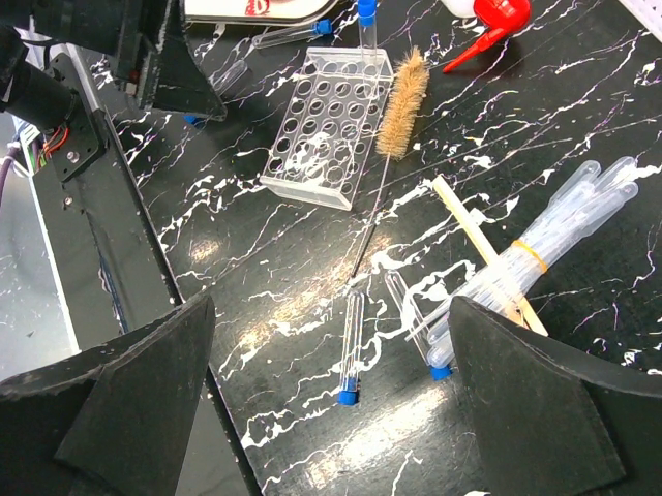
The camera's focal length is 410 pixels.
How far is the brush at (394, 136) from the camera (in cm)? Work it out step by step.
Physical size ≈ 19.4 cm
Opposite edges: (353, 277), (419, 53)
Apparent size = sqrt((419 - 353)^2 + (277 - 53)^2) = 234 px
Depth = focal length * physical size / apparent size = 410 * 19.4 / 234 = 34.0 cm
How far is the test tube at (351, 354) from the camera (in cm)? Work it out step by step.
Physical size ≈ 8.6 cm
Opposite edges: (348, 405), (355, 291)
Apparent size = sqrt((355 - 348)^2 + (405 - 291)^2) = 114 px
Depth = focal length * physical size / apparent size = 410 * 8.6 / 114 = 30.9 cm
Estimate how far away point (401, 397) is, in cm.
29.4
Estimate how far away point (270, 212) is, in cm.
37.4
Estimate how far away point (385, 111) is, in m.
0.357
